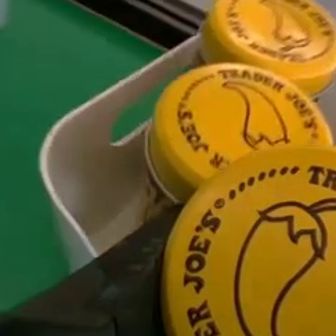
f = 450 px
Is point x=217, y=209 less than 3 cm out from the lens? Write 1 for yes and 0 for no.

0

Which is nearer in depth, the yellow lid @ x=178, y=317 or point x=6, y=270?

yellow lid @ x=178, y=317

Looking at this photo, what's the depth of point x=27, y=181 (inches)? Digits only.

8.9

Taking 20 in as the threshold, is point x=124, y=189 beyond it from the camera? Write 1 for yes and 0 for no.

0

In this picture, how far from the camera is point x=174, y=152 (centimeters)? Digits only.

10.5

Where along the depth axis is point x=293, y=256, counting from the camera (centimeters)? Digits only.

6.9

